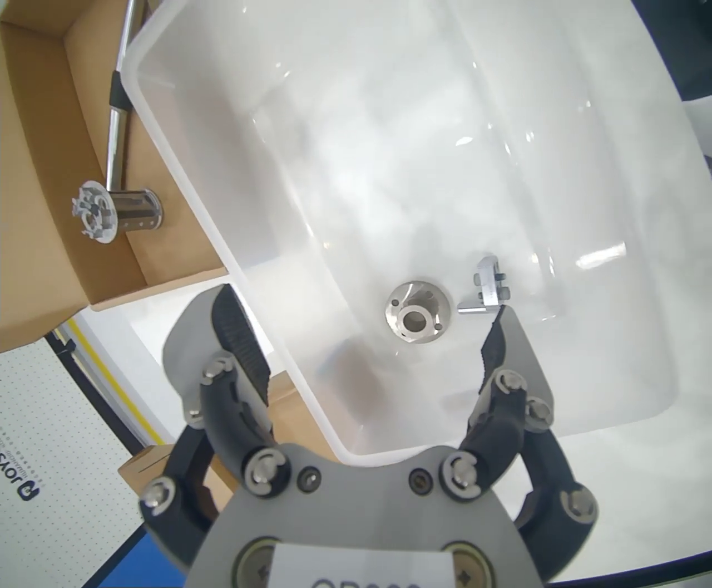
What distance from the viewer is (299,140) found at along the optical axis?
0.709ft

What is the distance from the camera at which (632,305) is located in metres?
0.182

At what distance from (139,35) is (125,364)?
66.89 inches

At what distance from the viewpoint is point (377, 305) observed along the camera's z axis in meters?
0.242

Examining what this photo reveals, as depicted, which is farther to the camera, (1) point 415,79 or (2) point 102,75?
(2) point 102,75

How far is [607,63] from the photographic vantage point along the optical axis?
14.4 centimetres

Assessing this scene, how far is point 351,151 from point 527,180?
130 millimetres

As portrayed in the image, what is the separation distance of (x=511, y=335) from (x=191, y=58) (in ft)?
0.879

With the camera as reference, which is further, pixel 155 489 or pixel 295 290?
pixel 295 290

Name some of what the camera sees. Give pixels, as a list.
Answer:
- clear tray (233, 184)

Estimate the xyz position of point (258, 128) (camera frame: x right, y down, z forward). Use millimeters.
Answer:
(-80, -143, 222)

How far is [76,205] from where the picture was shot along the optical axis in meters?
0.238

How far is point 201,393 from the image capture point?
80 mm

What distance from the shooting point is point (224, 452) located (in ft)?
0.227

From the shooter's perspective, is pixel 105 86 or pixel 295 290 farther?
pixel 105 86

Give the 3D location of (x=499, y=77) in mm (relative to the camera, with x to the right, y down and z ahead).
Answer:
(97, -145, 166)

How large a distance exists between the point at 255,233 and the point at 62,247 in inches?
9.61

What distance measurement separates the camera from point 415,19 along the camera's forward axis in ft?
0.554
